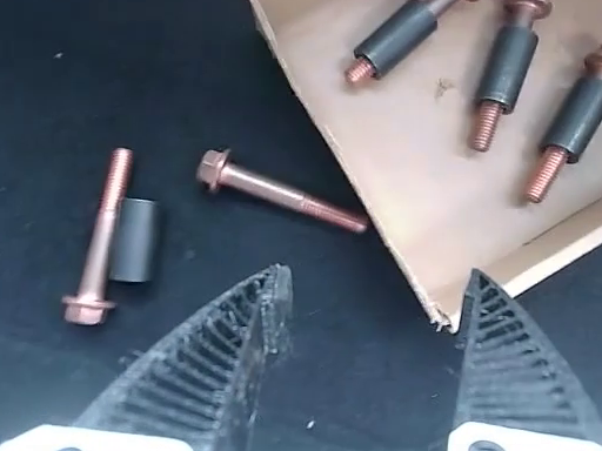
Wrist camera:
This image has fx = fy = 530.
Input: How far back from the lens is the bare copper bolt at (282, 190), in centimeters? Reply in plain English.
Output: 22.7 centimeters, roughly.
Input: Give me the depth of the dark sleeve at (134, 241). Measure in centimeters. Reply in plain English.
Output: Somewhere near 21.9 centimeters.
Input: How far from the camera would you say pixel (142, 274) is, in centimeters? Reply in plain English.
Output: About 22.4 centimeters from the camera.
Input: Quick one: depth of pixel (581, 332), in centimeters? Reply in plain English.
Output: That's 22.9 centimeters.
